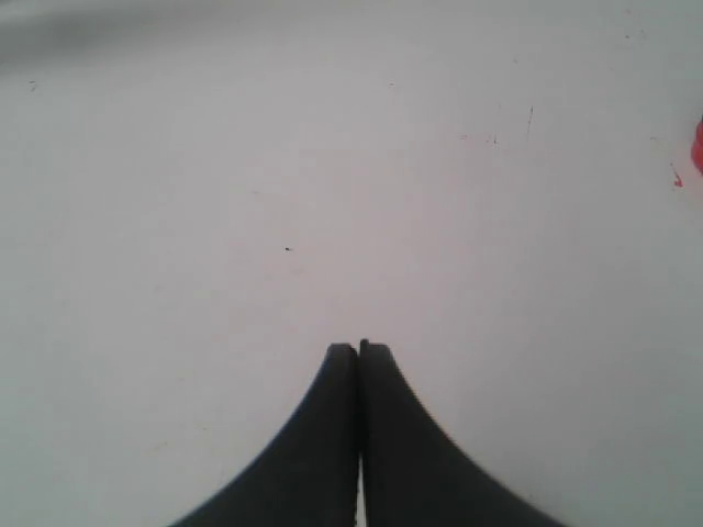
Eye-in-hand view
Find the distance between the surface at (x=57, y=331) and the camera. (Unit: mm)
About 291 mm.
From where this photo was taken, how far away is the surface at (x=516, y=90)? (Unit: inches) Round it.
About 16 in.
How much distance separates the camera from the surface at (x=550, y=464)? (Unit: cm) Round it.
About 22 cm.
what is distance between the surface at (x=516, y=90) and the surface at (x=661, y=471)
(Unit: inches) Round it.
About 11 in.
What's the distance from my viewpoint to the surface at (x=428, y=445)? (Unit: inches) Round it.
About 3 in.
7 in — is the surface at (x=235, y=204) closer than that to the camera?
Nope.
